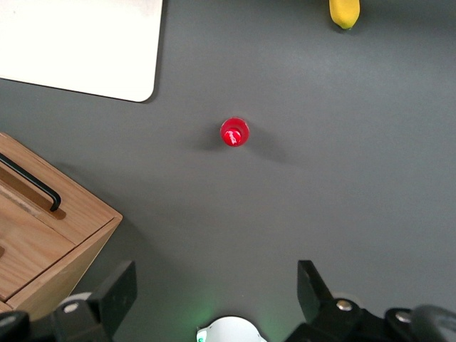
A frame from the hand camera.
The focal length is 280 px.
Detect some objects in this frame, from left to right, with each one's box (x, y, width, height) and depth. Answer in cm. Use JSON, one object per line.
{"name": "wooden drawer cabinet", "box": [0, 133, 122, 186], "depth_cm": 44.1}
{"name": "white board", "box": [0, 0, 162, 102], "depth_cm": 57.6}
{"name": "red bottle", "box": [220, 117, 29, 30], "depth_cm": 46.1}

